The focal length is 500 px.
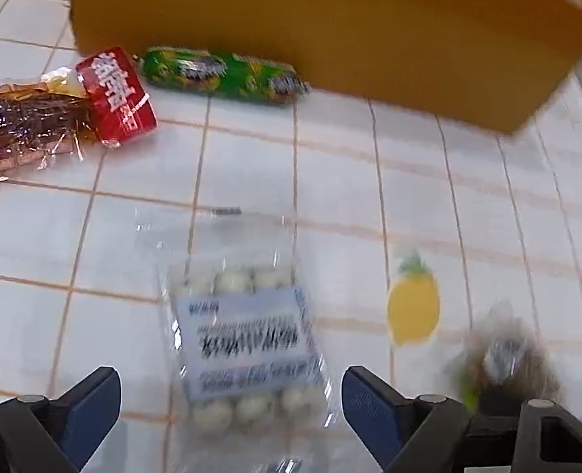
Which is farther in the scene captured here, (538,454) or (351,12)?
(351,12)

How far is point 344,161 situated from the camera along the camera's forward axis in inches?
10.38

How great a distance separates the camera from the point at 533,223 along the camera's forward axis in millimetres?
287

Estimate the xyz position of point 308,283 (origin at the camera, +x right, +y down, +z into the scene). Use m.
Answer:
(0.008, 0.021, 0.224)

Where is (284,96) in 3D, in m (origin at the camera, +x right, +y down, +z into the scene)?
(-0.003, -0.075, 0.258)

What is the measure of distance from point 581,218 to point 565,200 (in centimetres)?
1.7

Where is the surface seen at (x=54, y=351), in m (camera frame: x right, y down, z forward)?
(-0.094, 0.046, 0.178)

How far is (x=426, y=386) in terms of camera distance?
21.5cm

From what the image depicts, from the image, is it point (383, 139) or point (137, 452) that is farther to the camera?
point (383, 139)

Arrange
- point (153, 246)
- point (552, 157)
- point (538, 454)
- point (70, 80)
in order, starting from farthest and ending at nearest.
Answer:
point (552, 157) > point (70, 80) > point (153, 246) > point (538, 454)

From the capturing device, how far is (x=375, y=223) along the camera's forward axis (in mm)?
250

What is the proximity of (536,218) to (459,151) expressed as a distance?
0.215ft

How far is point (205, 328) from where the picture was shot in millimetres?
175

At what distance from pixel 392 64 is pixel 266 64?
7.0 cm

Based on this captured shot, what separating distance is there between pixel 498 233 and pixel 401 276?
0.078 metres

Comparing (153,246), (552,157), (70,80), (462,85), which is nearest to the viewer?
(153,246)

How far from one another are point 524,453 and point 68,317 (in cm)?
17.3

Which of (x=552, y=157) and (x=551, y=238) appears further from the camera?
(x=552, y=157)

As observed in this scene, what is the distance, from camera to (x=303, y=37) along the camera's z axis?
0.245m

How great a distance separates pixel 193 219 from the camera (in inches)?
8.77

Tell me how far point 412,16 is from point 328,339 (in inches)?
6.48

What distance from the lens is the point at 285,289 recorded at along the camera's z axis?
19.0 cm

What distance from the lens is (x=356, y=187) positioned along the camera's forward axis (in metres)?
0.257
